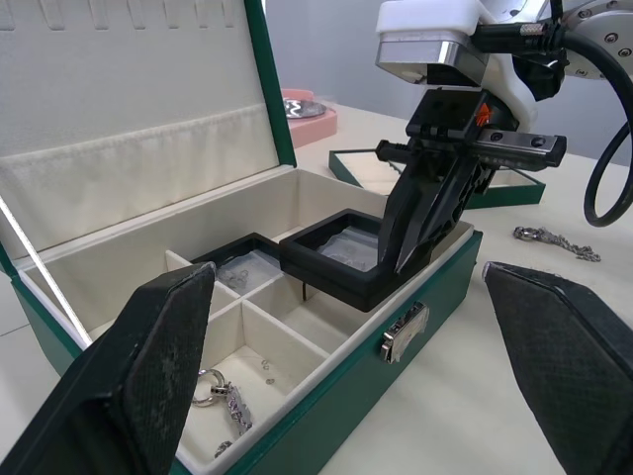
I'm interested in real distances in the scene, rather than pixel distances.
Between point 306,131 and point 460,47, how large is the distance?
0.46 meters

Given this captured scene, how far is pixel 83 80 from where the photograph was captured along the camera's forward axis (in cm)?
23.7

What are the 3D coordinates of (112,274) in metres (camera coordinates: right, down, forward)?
(-0.125, 0.023, 0.238)

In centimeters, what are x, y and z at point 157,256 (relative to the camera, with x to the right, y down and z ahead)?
(-10.5, 1.3, 25.9)

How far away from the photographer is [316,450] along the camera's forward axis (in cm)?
15.9

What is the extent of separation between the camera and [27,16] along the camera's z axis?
0.21 metres

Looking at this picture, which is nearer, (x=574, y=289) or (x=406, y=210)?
(x=574, y=289)

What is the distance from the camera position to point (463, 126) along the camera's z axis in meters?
0.19

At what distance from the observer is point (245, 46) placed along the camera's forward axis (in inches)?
12.56

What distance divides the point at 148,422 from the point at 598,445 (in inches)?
2.87

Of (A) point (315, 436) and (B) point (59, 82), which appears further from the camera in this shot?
(B) point (59, 82)

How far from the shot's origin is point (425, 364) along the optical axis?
0.23m

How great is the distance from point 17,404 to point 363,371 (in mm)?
181

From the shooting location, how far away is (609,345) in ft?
0.20

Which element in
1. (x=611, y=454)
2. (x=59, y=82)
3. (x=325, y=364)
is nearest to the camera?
(x=611, y=454)

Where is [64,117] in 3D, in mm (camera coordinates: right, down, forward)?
(-150, -72, 231)

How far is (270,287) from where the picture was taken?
0.789ft

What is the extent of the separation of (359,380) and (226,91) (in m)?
0.24

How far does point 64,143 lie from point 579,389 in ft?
0.88

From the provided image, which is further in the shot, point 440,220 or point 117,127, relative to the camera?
point 117,127

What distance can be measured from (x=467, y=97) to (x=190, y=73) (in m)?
0.20

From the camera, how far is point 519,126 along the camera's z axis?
8.31 inches

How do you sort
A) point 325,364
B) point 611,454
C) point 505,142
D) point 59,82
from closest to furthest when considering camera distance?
point 611,454 < point 325,364 < point 505,142 < point 59,82
